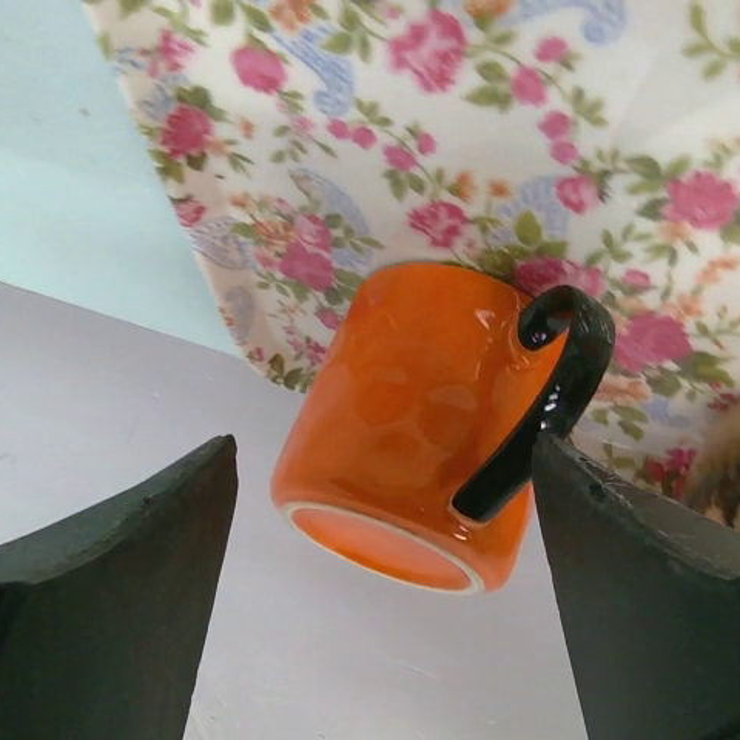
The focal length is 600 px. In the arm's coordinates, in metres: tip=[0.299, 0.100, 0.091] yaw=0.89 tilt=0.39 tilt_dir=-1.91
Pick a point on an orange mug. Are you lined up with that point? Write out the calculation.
Orange mug: at (403, 474)
Going straight down, the gripper lands at: (473, 241)
Offset right in the picture ≈ 0.004 m
Offset up in the picture ≈ -0.021 m
Picture right, in the arm's axes = (cos(yaw), sin(yaw)) = (cos(0.89), sin(0.89)) = (0.629, 0.777)
Picture up, in the arm's axes = (-sin(yaw), cos(yaw)) = (-0.777, 0.629)
Move = offset right × picture right + offset up × picture up = 0.004 × (0.629, 0.777) + (-0.021) × (-0.777, 0.629) = (0.019, -0.010) m
New position = tip + move = (0.299, 0.100) + (0.019, -0.010) = (0.318, 0.090) m
Distance to move = √(0.019² + (-0.010)²) = 0.021 m
Lined up (within 0.02 m)? 0.021 ≥ 0.02, so no
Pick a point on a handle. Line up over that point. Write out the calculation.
Handle: at (563, 309)
Going straight down, the gripper lands at: (473, 241)
Offset right in the picture ≈ 0.031 m
Offset up in the picture ≈ 0.007 m (as if seen from straight overhead; perspective puts the point's pixel below the landing spot)
Picture right, in the arm's axes = (cos(yaw), sin(yaw)) = (cos(0.89), sin(0.89)) = (0.629, 0.777)
Picture up, in the arm's axes = (-sin(yaw), cos(yaw)) = (-0.777, 0.629)
Move = offset right × picture right + offset up × picture up = 0.031 × (0.629, 0.777) + 0.007 × (-0.777, 0.629) = (0.014, 0.028) m
New position = tip + move = (0.299, 0.100) + (0.014, 0.028) = (0.313, 0.128) m
Distance to move = √(0.014² + 0.028²) = 0.031 m
Already lined up (within 0.02 m)? 0.031 ≥ 0.02, so no
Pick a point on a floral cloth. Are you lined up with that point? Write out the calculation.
Floral cloth: at (669, 158)
Going straight down, the gripper lands at: (473, 241)
Offset right in the picture ≈ 0.044 m
Offset up in the picture ≈ 0.042 m
Picture right, in the arm's axes = (cos(yaw), sin(yaw)) = (cos(0.89), sin(0.89)) = (0.629, 0.777)
Picture up, in the arm's axes = (-sin(yaw), cos(yaw)) = (-0.777, 0.629)
Move = offset right × picture right + offset up × picture up = 0.044 × (0.629, 0.777) + 0.042 × (-0.777, 0.629) = (-0.005, 0.061) m
New position = tip + move = (0.299, 0.100) + (-0.005, 0.061) = (0.294, 0.161) m
Distance to move = √((-0.005)² + 0.061²) = 0.061 m
Lined up (within 0.02 m)? 0.061 ≥ 0.02, so no
